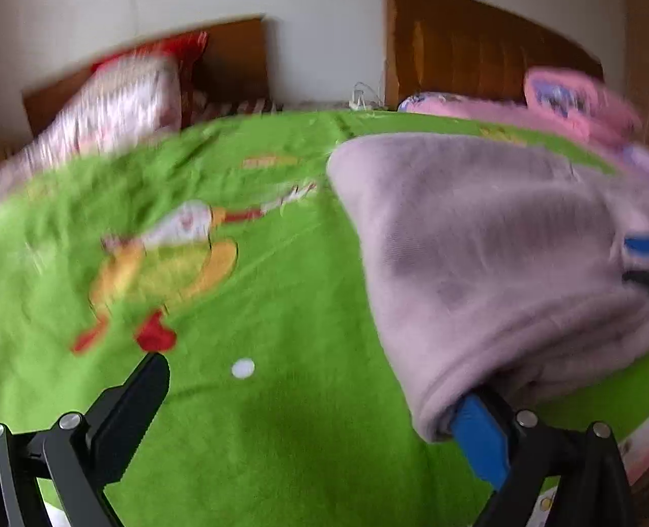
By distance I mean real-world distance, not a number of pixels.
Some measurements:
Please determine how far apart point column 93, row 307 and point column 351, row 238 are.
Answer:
I'd say 17.9 cm.
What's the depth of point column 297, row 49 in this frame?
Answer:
The depth is 133.6 cm.
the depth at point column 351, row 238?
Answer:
20.8 cm from the camera.
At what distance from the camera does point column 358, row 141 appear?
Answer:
Looks like 22.2 cm.
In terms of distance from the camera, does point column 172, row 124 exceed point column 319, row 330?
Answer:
Yes.
